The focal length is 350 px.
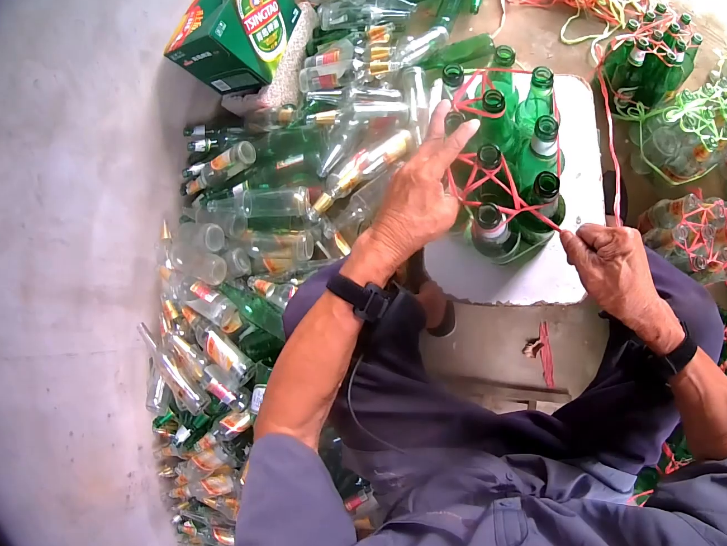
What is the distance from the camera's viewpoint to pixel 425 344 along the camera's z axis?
0.84 metres

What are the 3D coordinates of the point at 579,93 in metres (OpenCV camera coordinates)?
(0.398, -0.353, 0.502)

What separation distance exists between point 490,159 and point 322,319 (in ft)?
0.78

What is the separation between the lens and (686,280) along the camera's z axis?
31.8 centimetres

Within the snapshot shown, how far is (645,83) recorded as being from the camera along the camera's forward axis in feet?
1.60

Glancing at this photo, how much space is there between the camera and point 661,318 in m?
0.22

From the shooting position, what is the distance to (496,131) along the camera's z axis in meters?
0.41

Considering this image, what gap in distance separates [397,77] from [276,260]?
60.0cm

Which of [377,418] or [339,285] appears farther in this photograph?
[377,418]

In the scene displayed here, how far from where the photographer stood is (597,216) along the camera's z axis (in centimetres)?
49.1

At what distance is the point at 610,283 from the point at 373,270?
0.23 m

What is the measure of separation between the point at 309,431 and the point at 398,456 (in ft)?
0.51

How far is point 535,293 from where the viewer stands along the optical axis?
0.52 meters

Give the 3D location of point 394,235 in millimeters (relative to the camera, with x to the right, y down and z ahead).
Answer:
(30, -37, 337)

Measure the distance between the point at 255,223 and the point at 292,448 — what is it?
0.70 metres

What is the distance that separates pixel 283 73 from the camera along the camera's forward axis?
90.1cm

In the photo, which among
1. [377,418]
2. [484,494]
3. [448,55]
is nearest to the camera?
[484,494]

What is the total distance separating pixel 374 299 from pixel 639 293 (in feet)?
0.83

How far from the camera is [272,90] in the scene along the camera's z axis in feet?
2.88

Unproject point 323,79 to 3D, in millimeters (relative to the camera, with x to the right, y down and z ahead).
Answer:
(-130, -492, 795)

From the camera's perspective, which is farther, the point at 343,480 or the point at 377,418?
the point at 343,480

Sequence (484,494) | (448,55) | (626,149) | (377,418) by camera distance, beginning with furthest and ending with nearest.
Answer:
(448,55)
(626,149)
(377,418)
(484,494)

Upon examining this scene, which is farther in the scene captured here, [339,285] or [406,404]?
[406,404]
